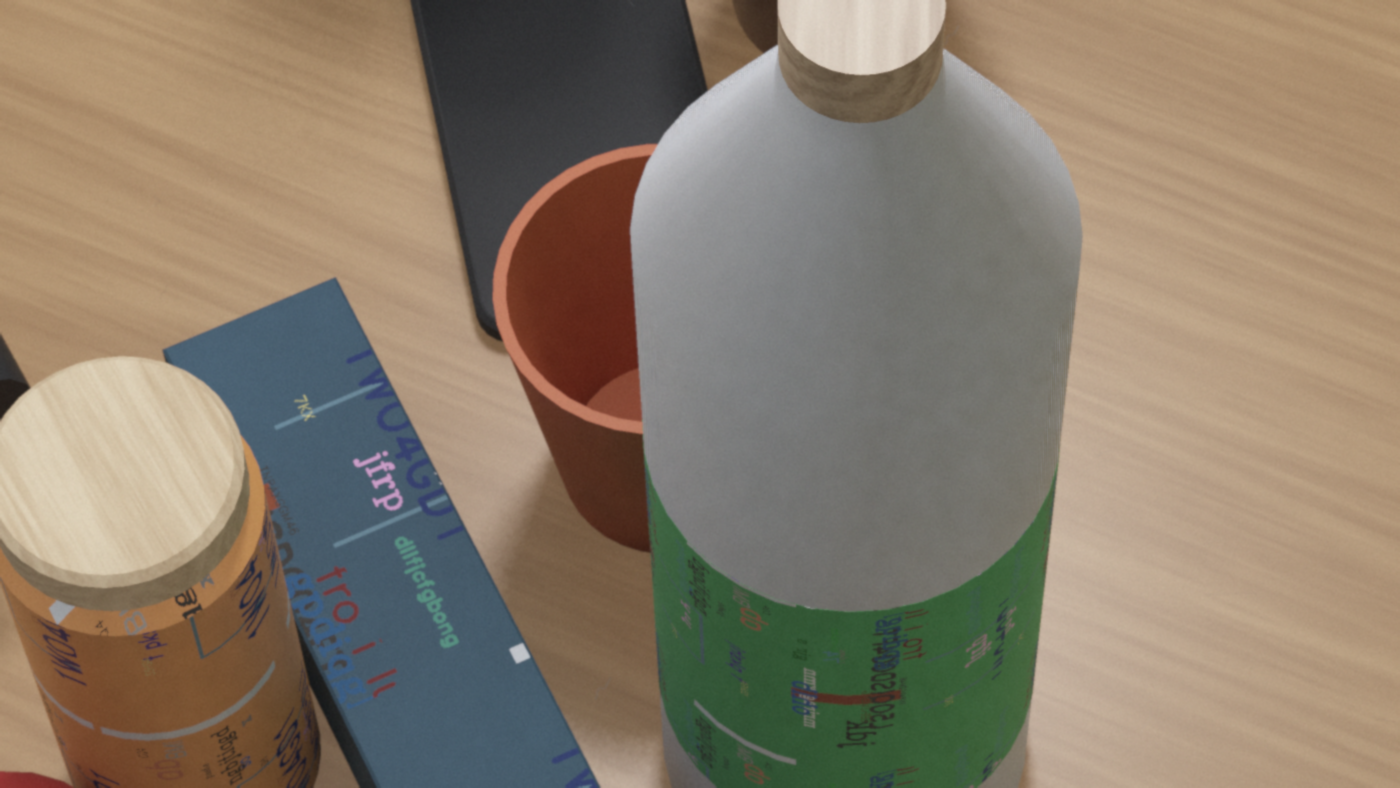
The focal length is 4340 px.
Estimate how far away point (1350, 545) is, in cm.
106.9
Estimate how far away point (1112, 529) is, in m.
1.073
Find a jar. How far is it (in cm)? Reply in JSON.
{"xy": [151, 584], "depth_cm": 90.4}
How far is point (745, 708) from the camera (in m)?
0.947
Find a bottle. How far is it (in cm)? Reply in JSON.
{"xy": [852, 408], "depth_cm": 82.0}
